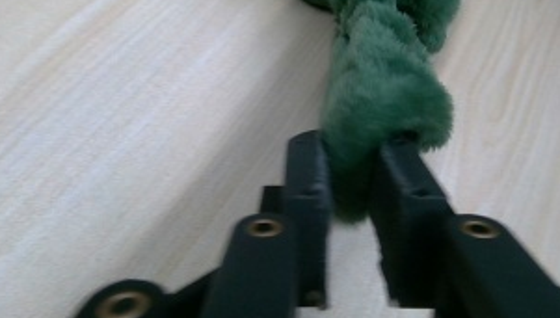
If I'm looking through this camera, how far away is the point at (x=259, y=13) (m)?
The point at (x=259, y=13) sits about 0.167m away.
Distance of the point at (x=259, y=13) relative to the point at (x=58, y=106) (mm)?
They're about 83mm apart.
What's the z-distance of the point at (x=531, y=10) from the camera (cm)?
It's 21.5cm away.
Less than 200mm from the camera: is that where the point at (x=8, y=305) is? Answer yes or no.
yes
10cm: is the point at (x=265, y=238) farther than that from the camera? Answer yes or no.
no
